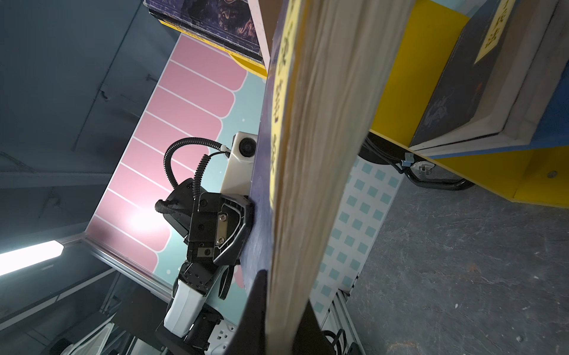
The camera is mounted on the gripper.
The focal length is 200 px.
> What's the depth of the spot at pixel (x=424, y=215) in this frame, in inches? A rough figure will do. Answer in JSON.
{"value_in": 18}
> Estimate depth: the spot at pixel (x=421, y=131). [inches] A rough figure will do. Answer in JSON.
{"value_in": 10}
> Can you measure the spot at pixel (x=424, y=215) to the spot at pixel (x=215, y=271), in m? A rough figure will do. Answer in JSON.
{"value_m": 0.46}
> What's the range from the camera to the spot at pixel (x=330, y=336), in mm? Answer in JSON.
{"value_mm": 571}
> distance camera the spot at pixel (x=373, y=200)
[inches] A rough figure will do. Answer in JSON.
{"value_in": 28}
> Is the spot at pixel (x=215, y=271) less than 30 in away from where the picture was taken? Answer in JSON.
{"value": true}
